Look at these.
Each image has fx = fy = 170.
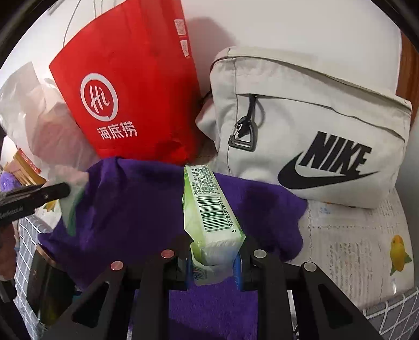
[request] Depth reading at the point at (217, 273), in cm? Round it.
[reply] 8
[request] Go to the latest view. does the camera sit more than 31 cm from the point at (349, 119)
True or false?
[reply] false
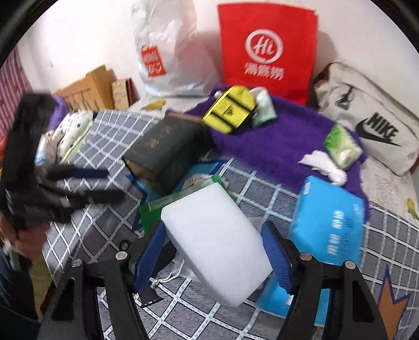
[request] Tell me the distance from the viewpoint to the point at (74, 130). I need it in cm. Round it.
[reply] 85
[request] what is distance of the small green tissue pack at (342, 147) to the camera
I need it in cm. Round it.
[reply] 22
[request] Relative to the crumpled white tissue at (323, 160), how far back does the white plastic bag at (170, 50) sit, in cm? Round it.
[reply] 8
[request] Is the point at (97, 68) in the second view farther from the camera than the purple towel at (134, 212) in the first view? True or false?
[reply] true
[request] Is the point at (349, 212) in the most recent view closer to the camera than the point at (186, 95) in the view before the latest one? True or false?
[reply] true
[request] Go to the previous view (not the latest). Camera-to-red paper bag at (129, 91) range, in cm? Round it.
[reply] 18
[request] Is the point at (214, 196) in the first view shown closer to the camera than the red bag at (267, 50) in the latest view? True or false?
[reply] true
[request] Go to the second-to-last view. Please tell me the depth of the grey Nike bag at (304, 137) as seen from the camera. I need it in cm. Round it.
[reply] 15
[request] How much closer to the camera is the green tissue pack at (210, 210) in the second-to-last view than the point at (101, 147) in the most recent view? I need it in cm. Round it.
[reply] 25
